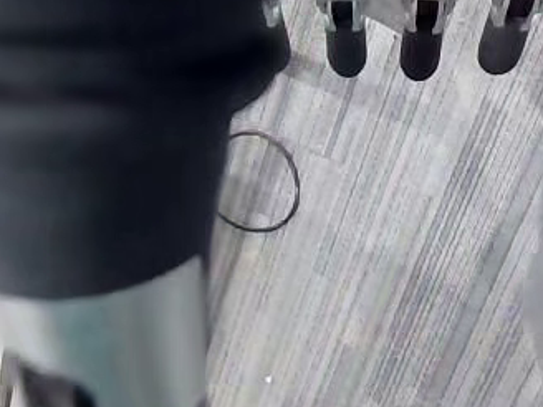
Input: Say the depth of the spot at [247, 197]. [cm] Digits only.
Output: 78.3
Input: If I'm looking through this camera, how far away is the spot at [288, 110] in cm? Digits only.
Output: 71.5
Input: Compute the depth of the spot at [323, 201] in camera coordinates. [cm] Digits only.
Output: 70.9
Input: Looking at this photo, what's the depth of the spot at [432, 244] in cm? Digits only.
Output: 63.4
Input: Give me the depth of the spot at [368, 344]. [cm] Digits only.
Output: 70.5
